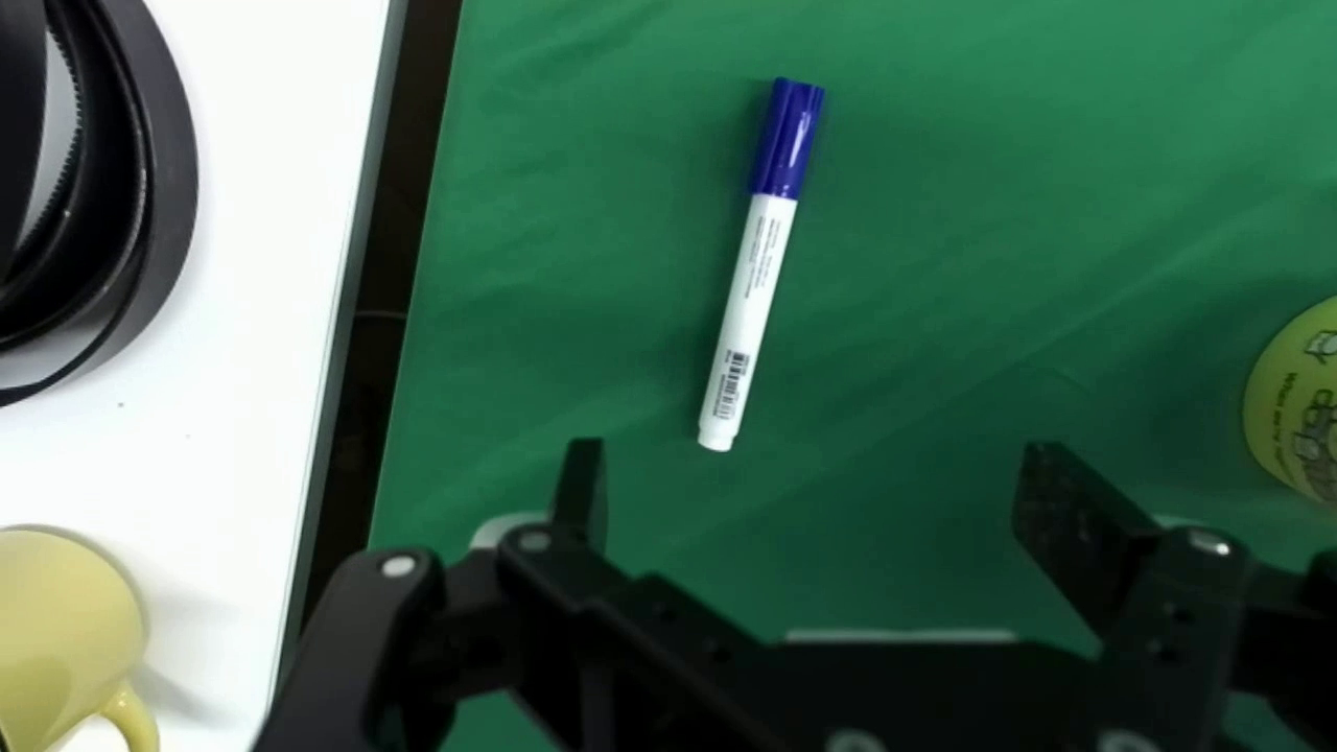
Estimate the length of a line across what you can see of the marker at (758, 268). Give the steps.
True size ~ 12.9 cm
Edge pixels: (718, 451), (800, 83)
Size in the image = sqrt((800 - 718)**2 + (451 - 83)**2) = 377 px
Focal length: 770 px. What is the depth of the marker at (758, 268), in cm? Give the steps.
Distance = focal length * true size / size in the image = 770 * 12.9 / 377 = 26.3 cm
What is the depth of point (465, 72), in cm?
26.0
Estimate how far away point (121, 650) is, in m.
0.32
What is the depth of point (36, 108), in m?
0.23
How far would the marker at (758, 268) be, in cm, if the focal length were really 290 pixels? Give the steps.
Distance = focal length * true size / size in the image = 290 * 12.9 / 377 = 9.9 cm
